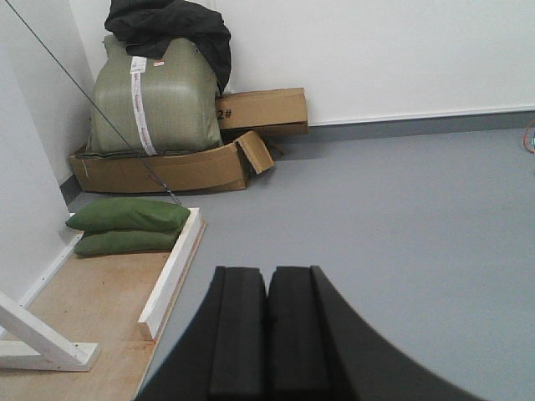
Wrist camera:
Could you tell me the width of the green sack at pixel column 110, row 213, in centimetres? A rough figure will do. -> 13 cm
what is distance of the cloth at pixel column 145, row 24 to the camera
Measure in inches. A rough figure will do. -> It's 77 in away.
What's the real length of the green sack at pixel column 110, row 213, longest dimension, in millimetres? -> close to 448 mm
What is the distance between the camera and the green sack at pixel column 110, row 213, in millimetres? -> Depth: 1631 mm.
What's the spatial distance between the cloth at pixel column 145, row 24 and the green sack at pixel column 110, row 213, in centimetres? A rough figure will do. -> Somewhere around 93 cm.
